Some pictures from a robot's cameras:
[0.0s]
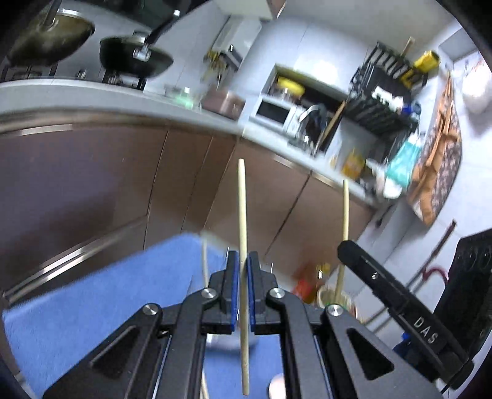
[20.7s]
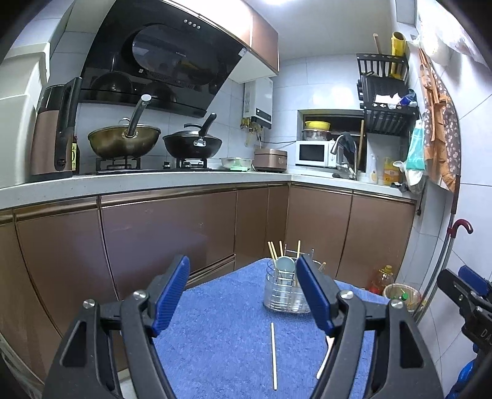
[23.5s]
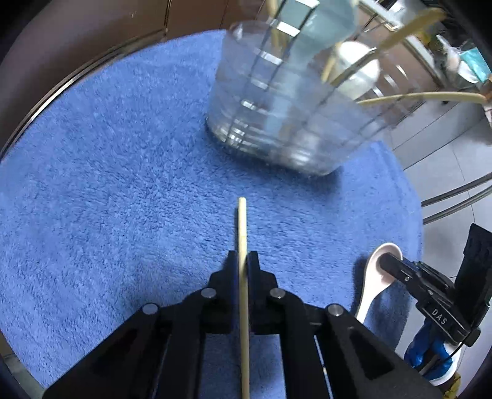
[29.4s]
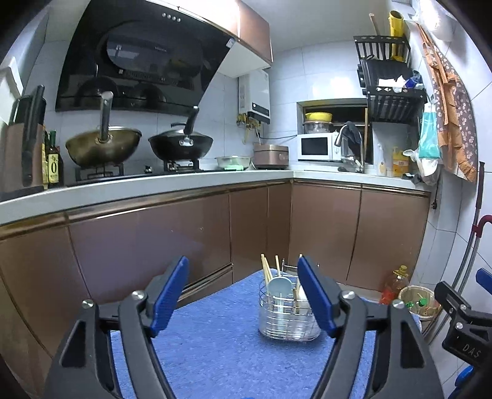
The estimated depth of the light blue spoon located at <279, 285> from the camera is 13.6 inches.
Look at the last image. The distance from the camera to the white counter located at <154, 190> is 18.6 inches.
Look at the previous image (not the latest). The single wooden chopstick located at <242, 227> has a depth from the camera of 5.2 inches.
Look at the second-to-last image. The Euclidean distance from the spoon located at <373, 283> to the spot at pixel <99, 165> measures 10.8 inches.
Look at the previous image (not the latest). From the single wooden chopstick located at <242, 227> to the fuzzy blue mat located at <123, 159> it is 4.3 inches.
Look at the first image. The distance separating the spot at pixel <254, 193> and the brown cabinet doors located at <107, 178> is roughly 33.2 inches.
